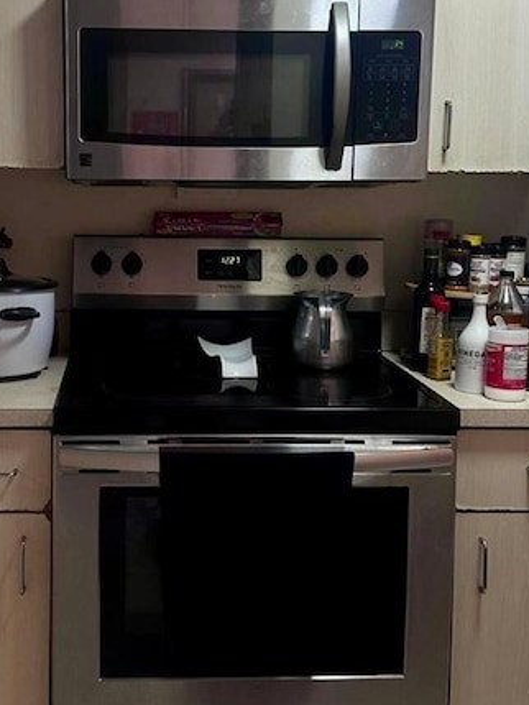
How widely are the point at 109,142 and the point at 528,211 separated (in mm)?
1116

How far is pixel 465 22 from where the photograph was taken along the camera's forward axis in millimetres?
2142

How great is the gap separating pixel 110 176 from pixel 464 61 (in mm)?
812

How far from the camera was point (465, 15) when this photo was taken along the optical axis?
2140 mm

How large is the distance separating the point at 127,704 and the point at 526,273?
50.6 inches

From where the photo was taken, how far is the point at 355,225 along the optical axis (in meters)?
2.47

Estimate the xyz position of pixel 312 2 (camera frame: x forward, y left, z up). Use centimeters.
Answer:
(199, -10, 72)

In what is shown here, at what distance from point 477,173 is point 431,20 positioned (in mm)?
465

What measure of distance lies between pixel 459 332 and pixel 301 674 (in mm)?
781

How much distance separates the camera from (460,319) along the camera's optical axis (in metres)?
2.19

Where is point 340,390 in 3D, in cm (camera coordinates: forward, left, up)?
(205, -16, -8)

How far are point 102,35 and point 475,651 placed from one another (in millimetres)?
1457

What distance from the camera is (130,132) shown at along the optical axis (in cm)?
201

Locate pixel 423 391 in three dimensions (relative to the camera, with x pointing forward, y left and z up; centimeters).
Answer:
(204, -32, -8)

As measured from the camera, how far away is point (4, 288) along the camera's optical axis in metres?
1.98

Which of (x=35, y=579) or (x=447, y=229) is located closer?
(x=35, y=579)

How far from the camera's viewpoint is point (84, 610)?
1.89 metres

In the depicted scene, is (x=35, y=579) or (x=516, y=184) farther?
(x=516, y=184)

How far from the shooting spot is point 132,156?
2.01 m

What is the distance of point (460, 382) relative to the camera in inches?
81.7

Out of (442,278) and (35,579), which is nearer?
(35,579)
